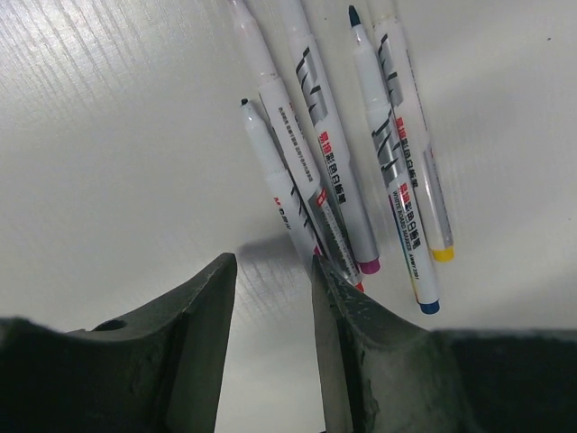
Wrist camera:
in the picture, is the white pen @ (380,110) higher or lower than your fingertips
higher
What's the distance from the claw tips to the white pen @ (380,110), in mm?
70
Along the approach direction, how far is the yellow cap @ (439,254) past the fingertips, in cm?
0.6
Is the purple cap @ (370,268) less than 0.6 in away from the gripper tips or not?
no
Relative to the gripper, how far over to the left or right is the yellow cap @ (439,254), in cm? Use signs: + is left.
-6.5
